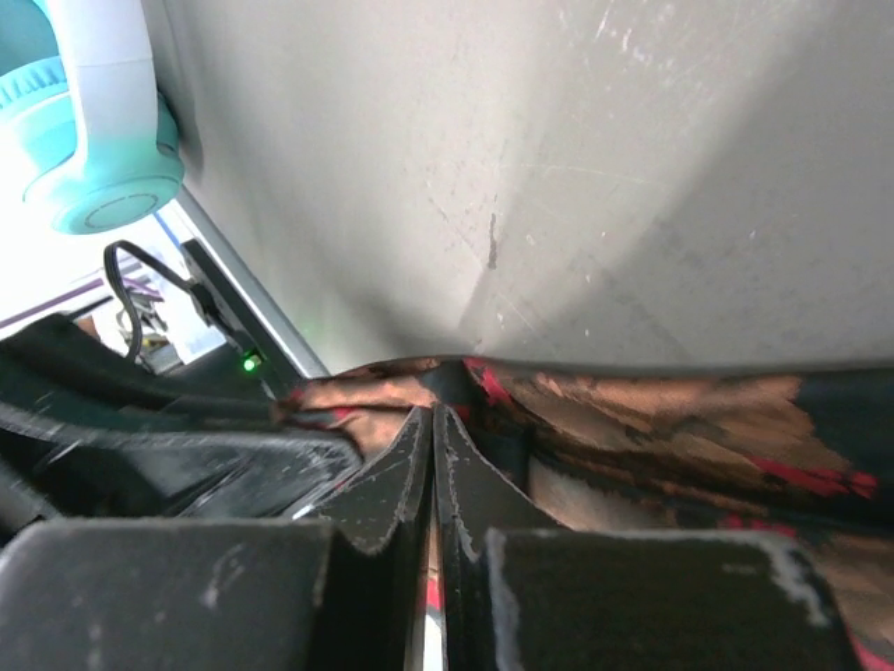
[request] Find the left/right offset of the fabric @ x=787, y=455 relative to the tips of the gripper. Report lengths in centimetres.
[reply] Right by 5.5 cm
